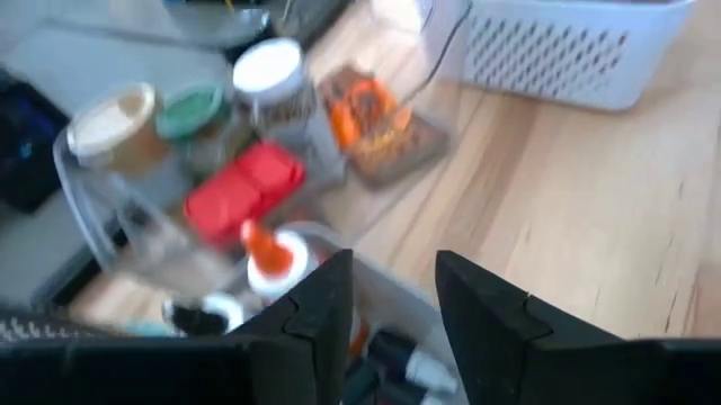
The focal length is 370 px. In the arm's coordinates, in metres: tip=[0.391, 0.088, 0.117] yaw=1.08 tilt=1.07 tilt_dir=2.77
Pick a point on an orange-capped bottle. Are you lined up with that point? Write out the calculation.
Orange-capped bottle: at (267, 250)
Going straight down, the gripper lands at: (428, 378)
Gap right in the image ~ -0.049 m
Gap up in the image ~ 0.020 m
Image right, in the arm's axes = (cos(yaw), sin(yaw)) = (cos(1.08), sin(1.08)) = (0.471, 0.882)
Image up, in the arm's axes = (-sin(yaw), cos(yaw)) = (-0.882, 0.471)
Move = gap right * image right + gap up * image up = -0.049 * (0.471, 0.882) + 0.020 * (-0.882, 0.471) = (-0.041, -0.034) m
Goal = tip + move = (0.391, 0.088) + (-0.041, -0.034) = (0.350, 0.054) m
Length of the move = sqrt((-0.041)**2 + (-0.034)**2) = 0.053 m
Lined up (within 0.02 m)? 0.053 >= 0.02, so no
